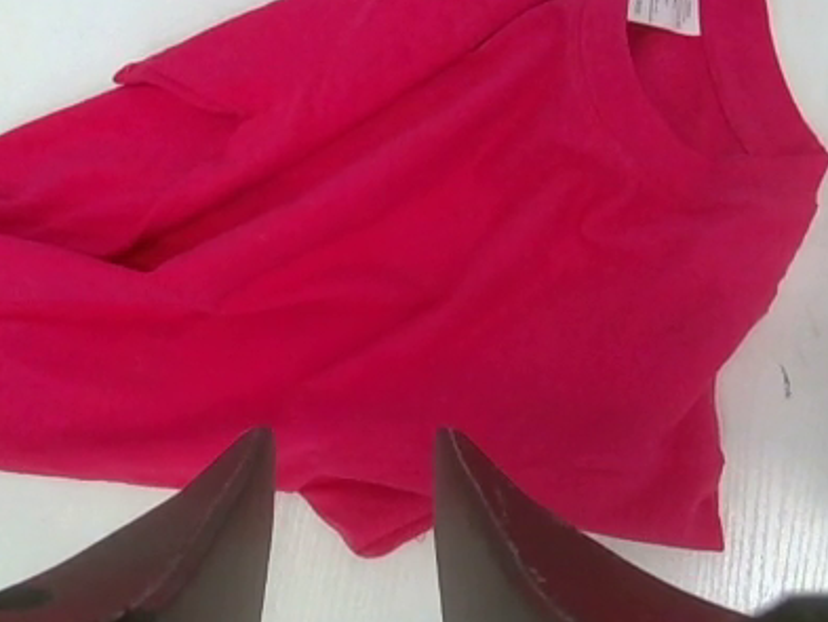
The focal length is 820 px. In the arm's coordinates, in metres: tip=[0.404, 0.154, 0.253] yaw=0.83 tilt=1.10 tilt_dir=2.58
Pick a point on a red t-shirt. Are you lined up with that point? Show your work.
Red t-shirt: at (424, 197)
Where the gripper would land if lowered straight down: (527, 483)
Gap right in the picture ≈ -0.043 m
Gap up in the picture ≈ 0.137 m
Picture right, in the arm's axes = (cos(yaw), sin(yaw)) = (cos(0.83), sin(0.83)) = (0.675, 0.738)
Picture up, in the arm's axes = (-sin(yaw), cos(yaw)) = (-0.738, 0.675)
Move = gap right · picture right + gap up · picture up = -0.043 · (0.675, 0.738) + 0.137 · (-0.738, 0.675) = (-0.130, 0.061) m
New position = tip + move = (0.404, 0.154) + (-0.130, 0.061) = (0.274, 0.215) m
Distance to move = √((-0.130)² + 0.061²) = 0.144 m
Lined up (within 0.02 m)? 0.144 ≥ 0.02, so no
